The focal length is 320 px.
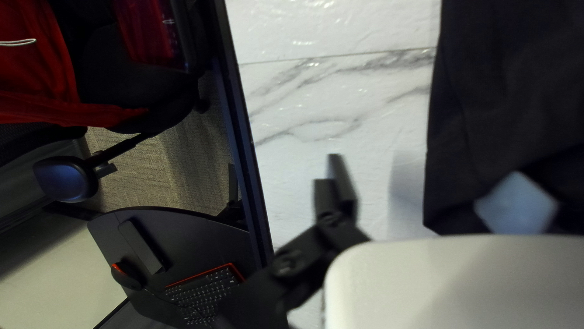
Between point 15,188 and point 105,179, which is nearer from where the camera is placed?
point 15,188

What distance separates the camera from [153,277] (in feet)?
2.588

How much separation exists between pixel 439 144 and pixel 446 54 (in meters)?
0.040

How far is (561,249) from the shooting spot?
74 millimetres

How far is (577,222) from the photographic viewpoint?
0.109 meters

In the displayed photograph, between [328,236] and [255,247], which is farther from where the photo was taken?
[255,247]

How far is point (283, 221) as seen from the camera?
0.821ft

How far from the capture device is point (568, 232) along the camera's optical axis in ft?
0.365

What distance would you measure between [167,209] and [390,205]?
0.550 meters

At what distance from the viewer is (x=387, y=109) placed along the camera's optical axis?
0.179 m

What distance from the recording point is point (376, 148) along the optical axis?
0.629 ft

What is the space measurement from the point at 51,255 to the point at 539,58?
219.6 cm

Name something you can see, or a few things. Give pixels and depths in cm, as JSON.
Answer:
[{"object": "keyboard", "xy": [203, 295], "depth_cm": 70.0}]

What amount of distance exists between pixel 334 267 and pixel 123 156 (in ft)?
6.332

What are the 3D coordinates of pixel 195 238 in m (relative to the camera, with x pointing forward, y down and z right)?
(0.642, 0.146, -0.179)

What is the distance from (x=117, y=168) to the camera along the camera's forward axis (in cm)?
185.2

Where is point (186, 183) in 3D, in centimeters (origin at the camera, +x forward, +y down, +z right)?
(167.8, 9.6, -51.7)
